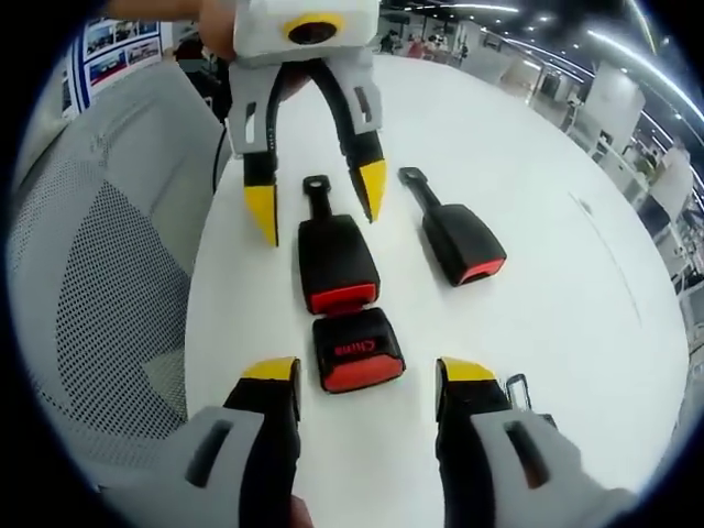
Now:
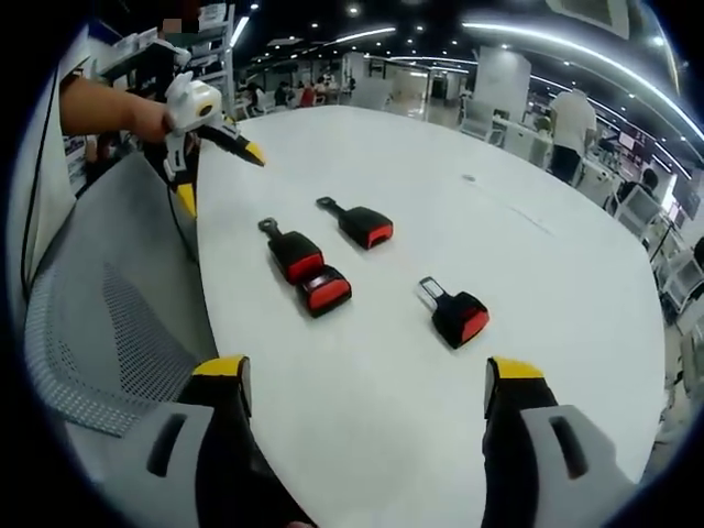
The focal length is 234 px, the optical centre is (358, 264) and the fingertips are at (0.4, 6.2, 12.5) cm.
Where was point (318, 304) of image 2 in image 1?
[339, 388]
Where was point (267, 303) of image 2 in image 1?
[269, 331]
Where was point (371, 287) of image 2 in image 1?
[436, 356]
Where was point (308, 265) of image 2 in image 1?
[347, 298]
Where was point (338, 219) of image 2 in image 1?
[424, 213]
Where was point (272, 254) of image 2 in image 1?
[297, 249]
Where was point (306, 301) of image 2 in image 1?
[321, 371]
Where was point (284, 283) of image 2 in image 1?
[301, 304]
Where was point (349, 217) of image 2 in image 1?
[442, 218]
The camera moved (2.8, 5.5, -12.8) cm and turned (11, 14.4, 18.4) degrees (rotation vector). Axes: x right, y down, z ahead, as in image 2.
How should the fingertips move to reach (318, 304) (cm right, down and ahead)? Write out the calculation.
In image 1: (339, 388)
Lens distortion: small
With the camera's turn undone = (339, 388) rotated by (-11, -14.4, -18.4) degrees = (328, 468)
Shift in y = 468 - 304 = 164 px
Pixels from centre = 468 - 264 = 204 px
Depth = (focal length × move down - pixels from centre × move ahead) / shift = (234 × 5.5 - 204 × (-12.8)) / 164 = (1287 - (-2611.2)) / 164 = 3898.2 / 164 = 23.8 cm
Right of the camera = (x - centre x) × depth / focal length = (318 - 358) × 23.8 / 234 = -4.1 cm
Down from the camera = (y - centre y) × depth / focal length = (304 - 264) × 23.8 / 234 = 4.1 cm
Offset = (right, down, depth) - fingertips = (-4.1, 4.1, 23.8) - (0.4, 6.2, 12.5) = (-4.5, -2.1, 11.3) cm
Between the fingers? no
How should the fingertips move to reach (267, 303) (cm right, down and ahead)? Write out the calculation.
In image 1: (269, 331)
Lens distortion: small
With the camera's turn undone = (269, 331) rotated by (-11, -14.4, -18.4) degrees = (223, 439)
Shift in y = 439 - 303 = 136 px
Pixels from centre = 439 - 264 = 175 px
Depth = (focal length × move down - pixels from centre × move ahead) / shift = (234 × 5.5 - 175 × (-12.8)) / 136 = (1287 - (-2240)) / 136 = 3527 / 136 = 25.9 cm
Right of the camera ≈ -10.7 cm
Down from the camera ≈ 4.6 cm
Offset = (right, down, depth) - fingertips = (-10.7, 4.6, 25.9) - (0.4, 6.2, 12.5) = (-11.1, -1.6, 13.4) cm
Between the fingers? no
